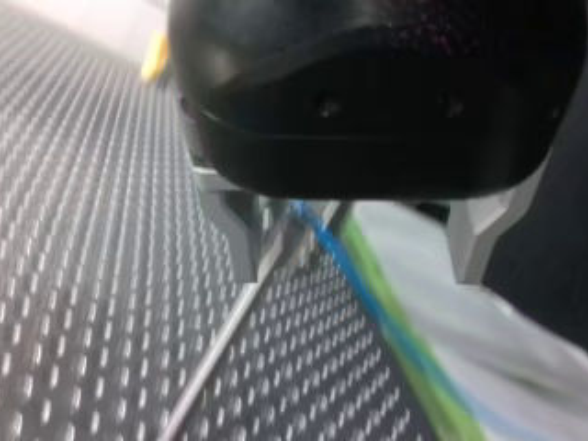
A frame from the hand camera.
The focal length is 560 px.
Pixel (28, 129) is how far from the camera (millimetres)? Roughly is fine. 442 millimetres
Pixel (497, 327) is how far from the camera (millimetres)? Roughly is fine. 659 millimetres
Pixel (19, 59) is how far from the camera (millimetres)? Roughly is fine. 560 millimetres
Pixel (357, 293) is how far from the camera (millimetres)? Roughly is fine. 496 millimetres
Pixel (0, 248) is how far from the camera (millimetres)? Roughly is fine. 305 millimetres
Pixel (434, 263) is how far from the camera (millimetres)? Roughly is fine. 745 millimetres
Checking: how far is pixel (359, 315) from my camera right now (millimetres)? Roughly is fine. 464 millimetres
